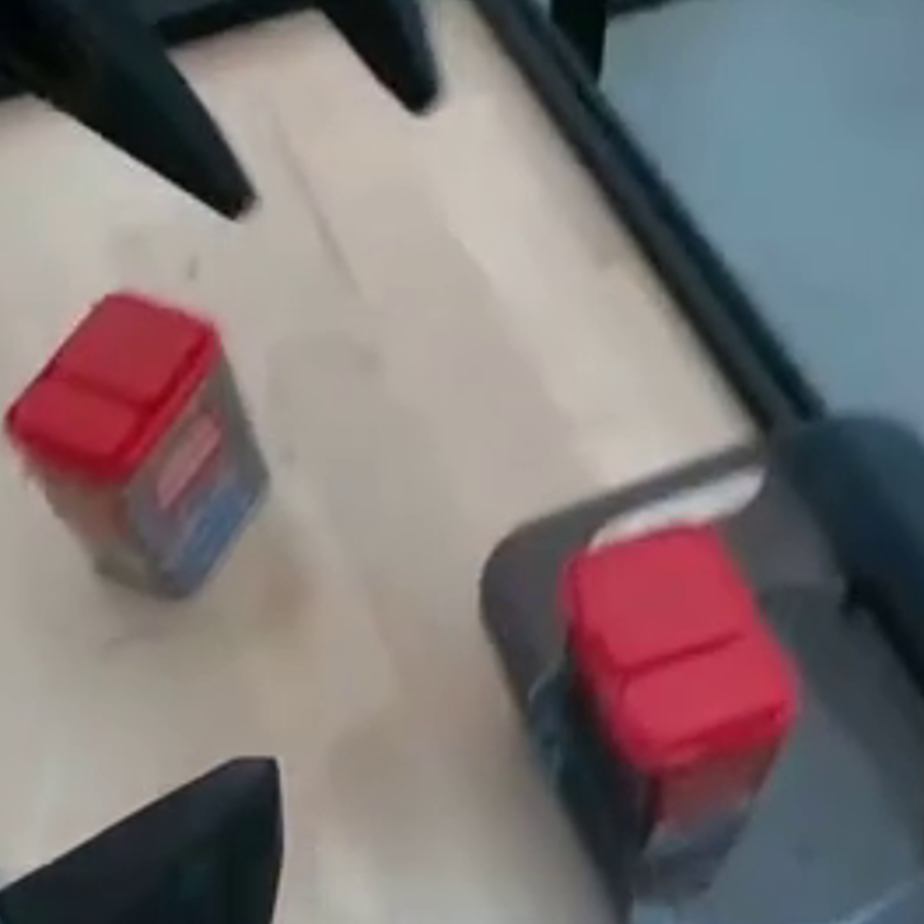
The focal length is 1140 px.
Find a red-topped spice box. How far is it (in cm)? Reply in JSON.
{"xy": [124, 425], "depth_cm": 33.8}
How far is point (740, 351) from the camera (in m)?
0.424
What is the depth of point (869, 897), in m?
0.342
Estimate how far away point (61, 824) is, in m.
0.365
